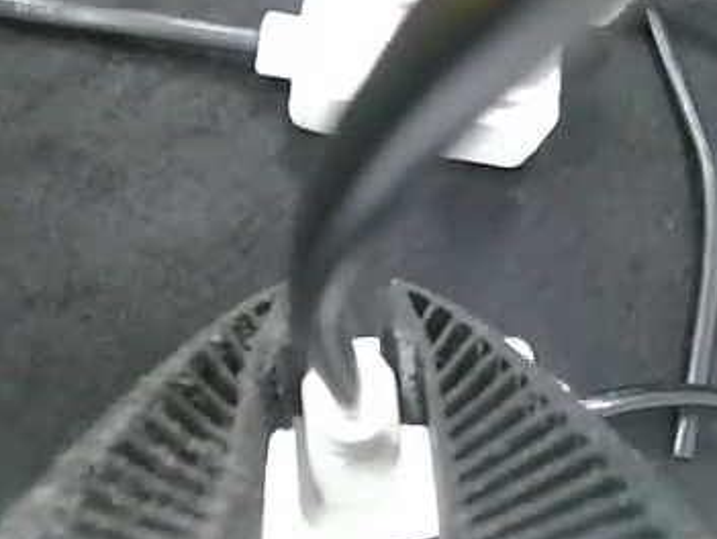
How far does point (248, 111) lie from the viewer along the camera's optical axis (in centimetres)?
17.6

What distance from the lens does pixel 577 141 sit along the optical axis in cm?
19.0

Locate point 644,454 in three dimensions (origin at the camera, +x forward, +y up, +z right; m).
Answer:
(0.175, -0.035, 0.054)

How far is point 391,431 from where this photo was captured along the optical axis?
0.384 feet

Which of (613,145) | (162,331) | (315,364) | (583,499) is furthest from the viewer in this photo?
(613,145)

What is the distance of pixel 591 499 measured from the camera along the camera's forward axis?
89 millimetres

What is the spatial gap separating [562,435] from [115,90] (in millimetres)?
112

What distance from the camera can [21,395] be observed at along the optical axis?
0.156 metres

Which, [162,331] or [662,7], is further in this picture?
[662,7]

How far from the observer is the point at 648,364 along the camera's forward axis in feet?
0.591

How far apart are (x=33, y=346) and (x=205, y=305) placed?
28 millimetres

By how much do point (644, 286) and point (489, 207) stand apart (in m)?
0.035

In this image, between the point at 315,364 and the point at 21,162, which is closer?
the point at 315,364

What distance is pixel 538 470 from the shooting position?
0.306ft

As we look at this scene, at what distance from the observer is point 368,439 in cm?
11.6

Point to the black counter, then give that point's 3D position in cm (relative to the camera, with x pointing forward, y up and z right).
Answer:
(17, 227), at (16.2, 0.7, -5.8)

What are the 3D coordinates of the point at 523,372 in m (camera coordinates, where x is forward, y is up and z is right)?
(0.108, -0.012, 0.019)

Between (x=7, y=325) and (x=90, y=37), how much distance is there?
55mm

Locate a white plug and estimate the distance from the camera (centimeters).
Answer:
(346,480), 12.1 centimeters
